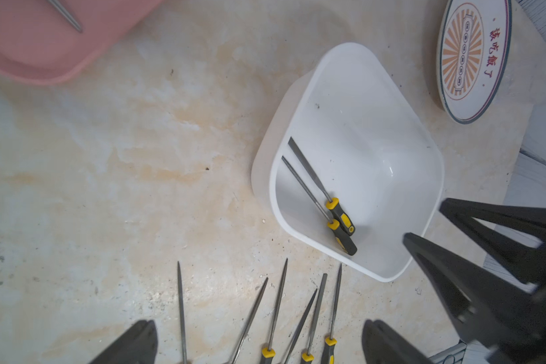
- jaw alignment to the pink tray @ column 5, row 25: left: 15.2 centimeters, up: 11.5 centimeters
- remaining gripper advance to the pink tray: 10.6 centimeters
